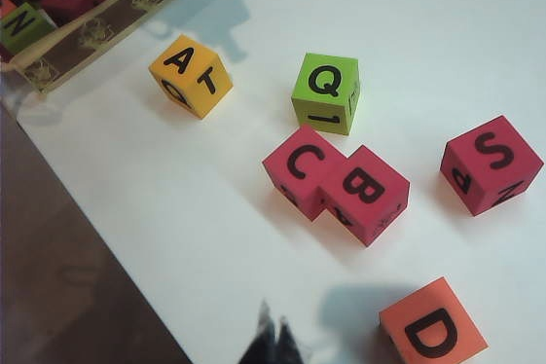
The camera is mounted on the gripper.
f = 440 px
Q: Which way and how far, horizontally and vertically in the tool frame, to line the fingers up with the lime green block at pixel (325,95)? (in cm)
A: 1.0 centimetres right, 7.0 centimetres down.
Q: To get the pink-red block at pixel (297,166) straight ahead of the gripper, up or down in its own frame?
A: Down.
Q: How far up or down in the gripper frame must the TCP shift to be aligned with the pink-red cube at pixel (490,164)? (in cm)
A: 9.5 centimetres down.
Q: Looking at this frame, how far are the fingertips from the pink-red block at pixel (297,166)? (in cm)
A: 26.6 centimetres.
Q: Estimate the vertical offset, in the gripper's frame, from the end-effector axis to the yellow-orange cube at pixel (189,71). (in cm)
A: 6.4 centimetres down.
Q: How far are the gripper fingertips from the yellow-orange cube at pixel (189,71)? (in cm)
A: 36.5 centimetres.
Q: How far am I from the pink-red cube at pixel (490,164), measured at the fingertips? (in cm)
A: 28.0 centimetres.
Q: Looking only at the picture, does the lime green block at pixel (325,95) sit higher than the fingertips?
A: Yes.
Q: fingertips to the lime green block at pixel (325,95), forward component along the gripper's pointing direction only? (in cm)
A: 29.9 centimetres.
